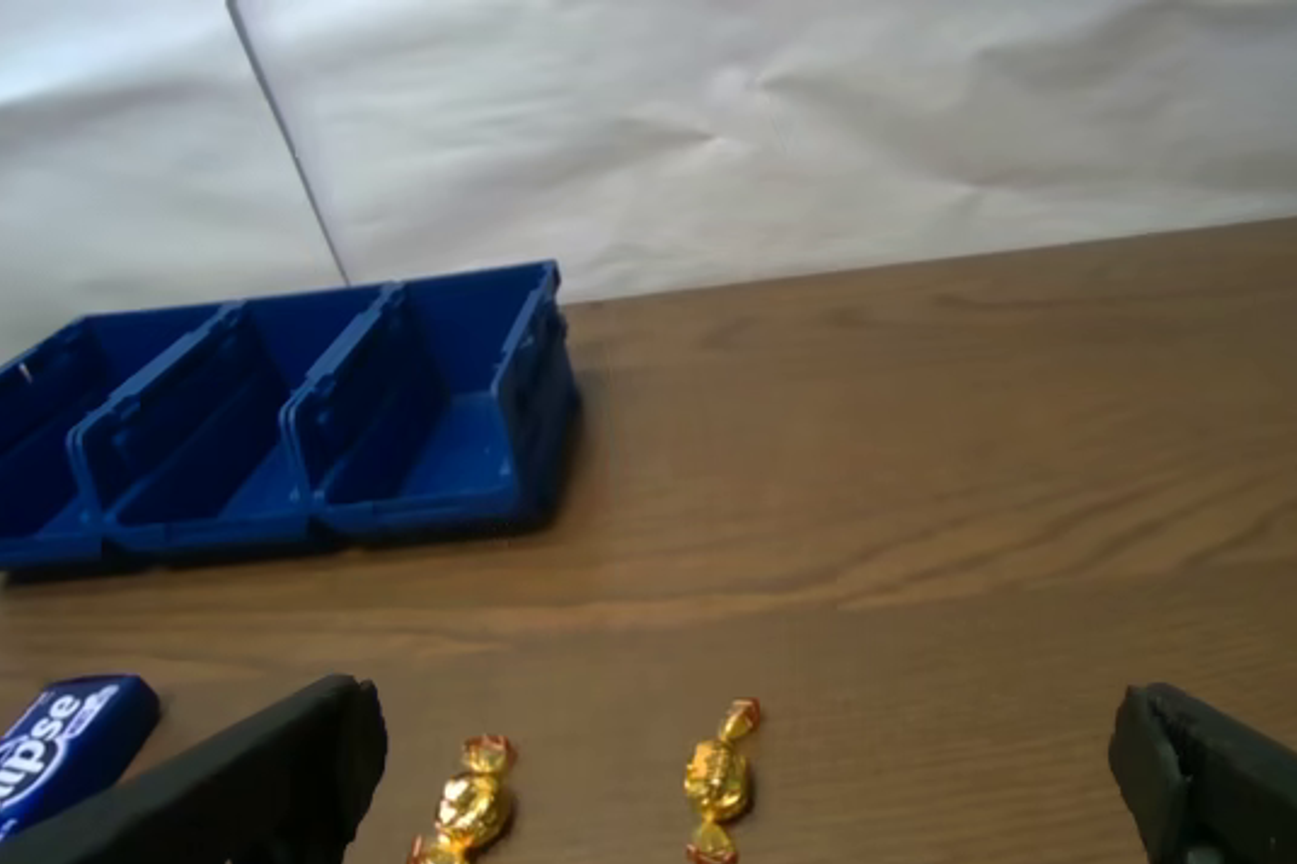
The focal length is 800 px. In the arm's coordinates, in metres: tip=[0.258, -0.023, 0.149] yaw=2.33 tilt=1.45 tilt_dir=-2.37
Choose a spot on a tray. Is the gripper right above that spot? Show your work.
Tray: at (301, 424)
Where the gripper would land: below the image
Gap right in the image ≈ -0.220 m
Gap up in the image ≈ 0.226 m
Image right, in the arm's axes = (cos(yaw), sin(yaw)) = (cos(2.33), sin(2.33)) = (-0.688, 0.725)
Image up, in the arm's axes = (-sin(yaw), cos(yaw)) = (-0.725, -0.688)
Move = gap right * image right + gap up * image up = -0.220 * (-0.688, 0.725) + 0.226 * (-0.725, -0.688) = (-0.012, -0.315) m
New position = tip + move = (0.258, -0.023) + (-0.012, -0.315) = (0.246, -0.338) m
Distance to move = sqrt((-0.012)^2 + (-0.315)^2) = 0.315 m
Lined up (within 0.02 m)? 0.315 >= 0.02, so no
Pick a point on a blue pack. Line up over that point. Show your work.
Blue pack: at (61, 724)
Where the gripper would land: below the image
Gap right in the image ≈ -0.271 m
Gap up in the image ≈ 0.105 m
Image right, in the arm's axes = (cos(yaw), sin(yaw)) = (cos(2.33), sin(2.33)) = (-0.688, 0.725)
Image up, in the arm's axes = (-sin(yaw), cos(yaw)) = (-0.725, -0.688)
Move = gap right * image right + gap up * image up = -0.271 * (-0.688, 0.725) + 0.105 * (-0.725, -0.688) = (0.110, -0.269) m
New position = tip + move = (0.258, -0.023) + (0.110, -0.269) = (0.368, -0.292) m
Distance to move = sqrt(0.110^2 + (-0.269)^2) = 0.291 m
Already lined up (within 0.02 m)? 0.291 >= 0.02, so no
